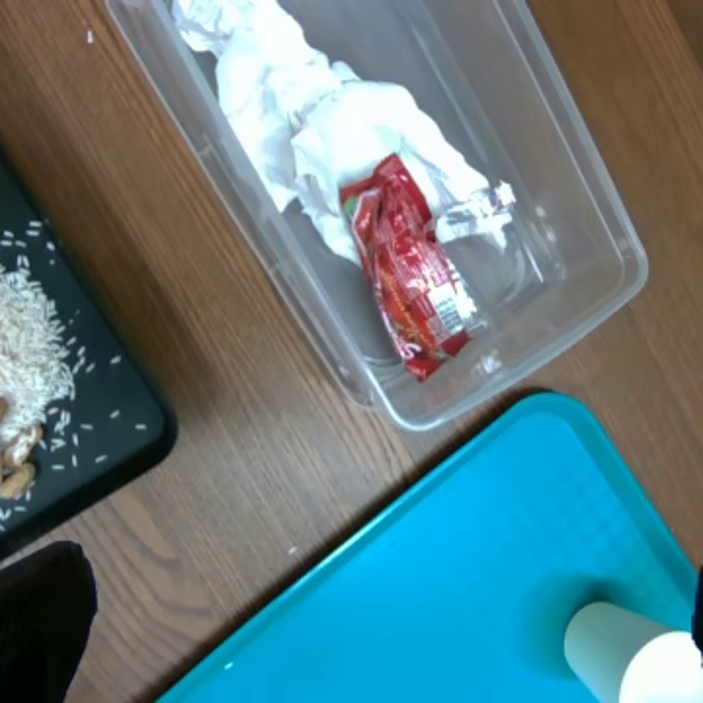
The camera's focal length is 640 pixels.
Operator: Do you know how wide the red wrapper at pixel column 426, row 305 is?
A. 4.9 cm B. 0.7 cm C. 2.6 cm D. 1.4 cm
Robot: A. 4.9 cm
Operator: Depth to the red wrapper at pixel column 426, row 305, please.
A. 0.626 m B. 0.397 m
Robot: B. 0.397 m
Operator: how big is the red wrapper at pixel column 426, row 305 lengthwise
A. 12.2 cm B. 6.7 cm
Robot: A. 12.2 cm
